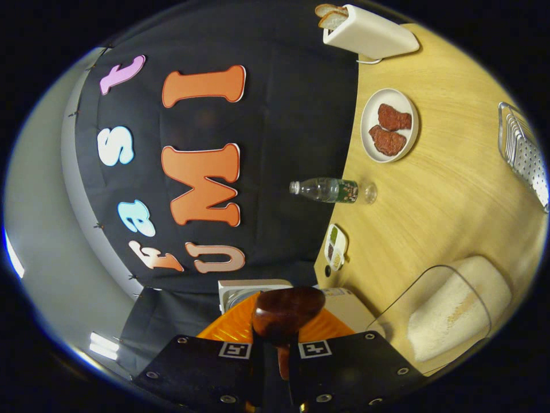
nearest to cam (the spot at pixel (224, 291)|the spot at pixel (148, 296)): The spot at pixel (224, 291).
greater camera distance (the spot at pixel (267, 151), the spot at pixel (412, 131)): The spot at pixel (267, 151).
the spot at pixel (148, 296)–the spot at pixel (267, 151) distance: 124.6 cm.
the spot at pixel (258, 171) observed depth: 64.8 cm.
